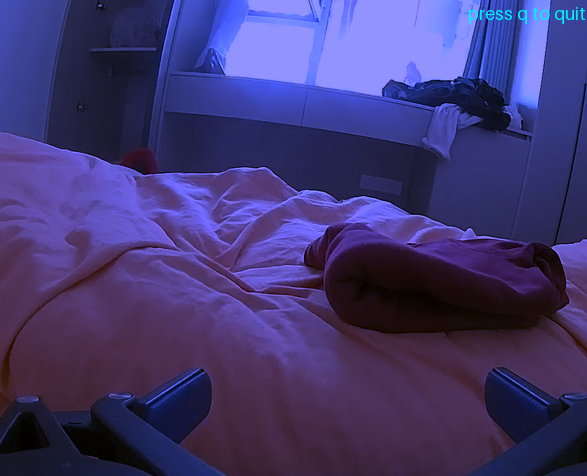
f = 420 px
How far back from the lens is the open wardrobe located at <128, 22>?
204 cm.

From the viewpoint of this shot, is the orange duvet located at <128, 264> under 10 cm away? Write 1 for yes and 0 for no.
0

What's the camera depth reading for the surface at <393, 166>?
246 cm.

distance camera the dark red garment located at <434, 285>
31 cm.

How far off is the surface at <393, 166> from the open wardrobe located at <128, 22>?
178 cm.

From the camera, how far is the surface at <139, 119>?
252 cm.

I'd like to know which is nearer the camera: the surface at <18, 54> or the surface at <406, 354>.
The surface at <406, 354>.

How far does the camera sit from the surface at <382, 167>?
247 cm.

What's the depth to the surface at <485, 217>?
197 cm.

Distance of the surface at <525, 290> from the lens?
31 cm.

